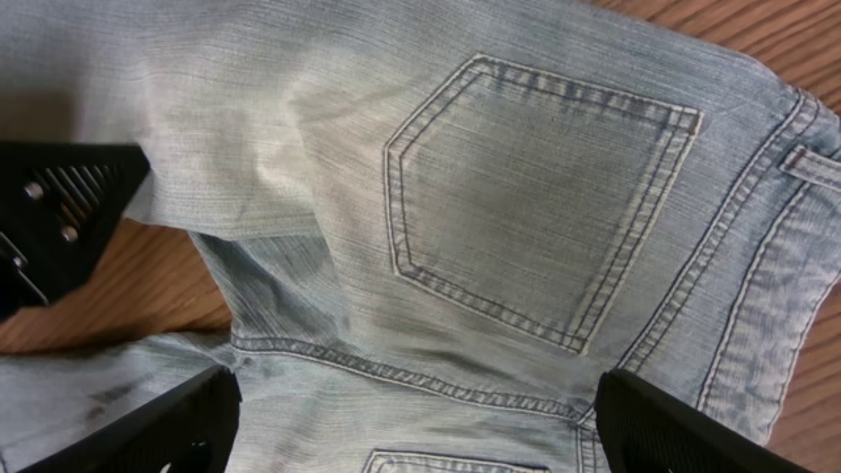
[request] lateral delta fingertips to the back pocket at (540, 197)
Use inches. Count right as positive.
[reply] +2.5
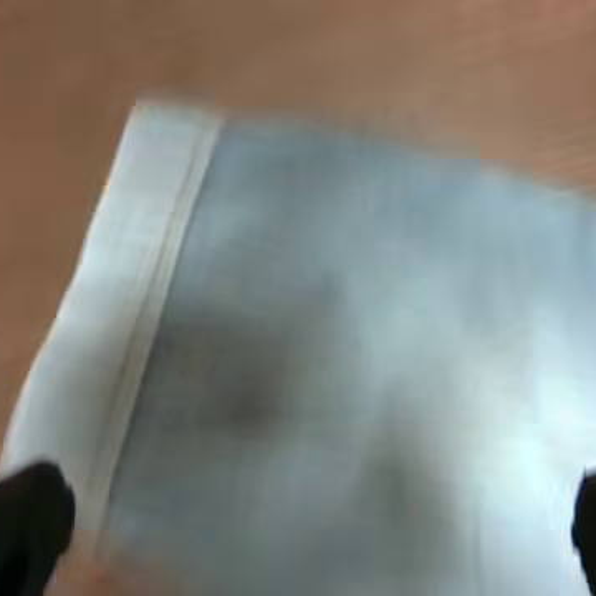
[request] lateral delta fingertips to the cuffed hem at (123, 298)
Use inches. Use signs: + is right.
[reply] -3.2
